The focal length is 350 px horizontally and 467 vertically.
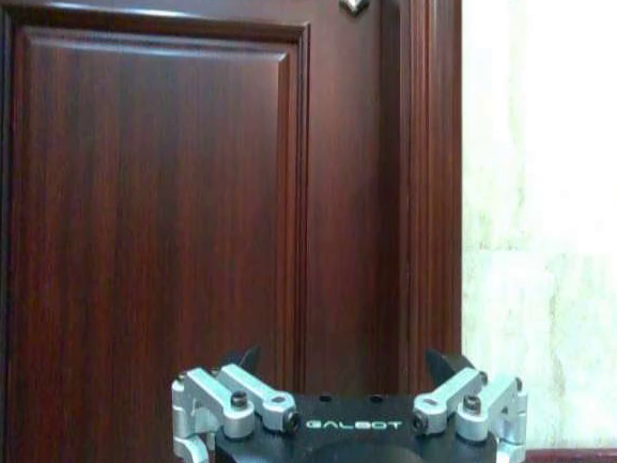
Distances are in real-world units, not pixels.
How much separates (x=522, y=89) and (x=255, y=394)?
1.601 feet

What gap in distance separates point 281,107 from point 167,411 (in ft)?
1.287

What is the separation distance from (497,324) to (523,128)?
0.664 feet

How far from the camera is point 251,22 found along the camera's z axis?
1.803 feet

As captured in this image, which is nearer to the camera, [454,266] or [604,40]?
[454,266]

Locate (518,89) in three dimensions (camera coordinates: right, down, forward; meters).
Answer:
(0.286, -0.146, 0.461)

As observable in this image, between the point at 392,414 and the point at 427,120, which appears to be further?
the point at 427,120

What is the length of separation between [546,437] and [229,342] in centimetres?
46.0

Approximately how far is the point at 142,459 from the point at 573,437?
2.030ft

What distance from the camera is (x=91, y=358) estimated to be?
1.736 ft

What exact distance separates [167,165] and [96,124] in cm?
11.2

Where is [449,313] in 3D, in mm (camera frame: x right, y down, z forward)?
(178, 78, 428)

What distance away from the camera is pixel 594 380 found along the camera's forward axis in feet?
1.477

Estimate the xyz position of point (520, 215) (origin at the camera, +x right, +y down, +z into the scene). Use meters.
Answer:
(0.286, -0.016, 0.454)

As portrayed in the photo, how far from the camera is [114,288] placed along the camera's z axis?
533 millimetres

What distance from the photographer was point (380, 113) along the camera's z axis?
548 millimetres

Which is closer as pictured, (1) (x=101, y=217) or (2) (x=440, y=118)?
(2) (x=440, y=118)

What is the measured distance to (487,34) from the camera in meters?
0.462

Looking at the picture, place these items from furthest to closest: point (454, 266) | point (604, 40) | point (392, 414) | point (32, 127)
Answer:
point (32, 127) → point (604, 40) → point (454, 266) → point (392, 414)

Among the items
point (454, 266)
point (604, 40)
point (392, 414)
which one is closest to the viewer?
point (392, 414)

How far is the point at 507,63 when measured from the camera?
46.2cm

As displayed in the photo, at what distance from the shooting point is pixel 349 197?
549 mm

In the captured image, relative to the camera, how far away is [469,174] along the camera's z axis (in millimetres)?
453
